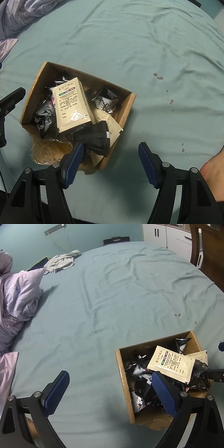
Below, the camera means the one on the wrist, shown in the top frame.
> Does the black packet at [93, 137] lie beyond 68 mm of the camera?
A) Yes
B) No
A
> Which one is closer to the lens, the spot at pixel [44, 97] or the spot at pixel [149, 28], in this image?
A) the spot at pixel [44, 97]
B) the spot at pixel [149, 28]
A
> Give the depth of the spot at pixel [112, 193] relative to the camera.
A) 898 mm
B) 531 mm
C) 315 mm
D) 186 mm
D
